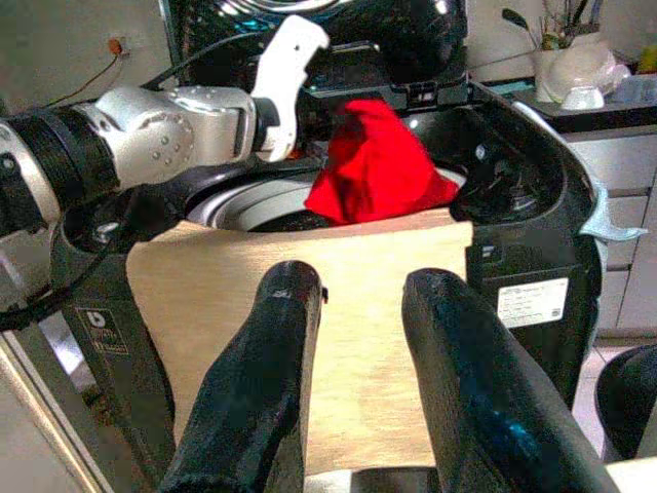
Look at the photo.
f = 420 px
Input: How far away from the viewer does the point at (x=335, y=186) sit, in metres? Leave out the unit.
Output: 0.432
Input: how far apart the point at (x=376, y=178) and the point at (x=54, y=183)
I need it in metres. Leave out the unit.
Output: 0.284
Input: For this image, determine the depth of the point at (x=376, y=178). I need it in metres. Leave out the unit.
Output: 0.428
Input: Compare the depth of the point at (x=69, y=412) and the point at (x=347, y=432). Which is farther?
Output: point at (x=69, y=412)
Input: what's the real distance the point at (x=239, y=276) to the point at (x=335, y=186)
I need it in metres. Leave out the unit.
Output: 0.135
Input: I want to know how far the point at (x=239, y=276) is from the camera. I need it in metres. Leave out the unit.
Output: 0.387
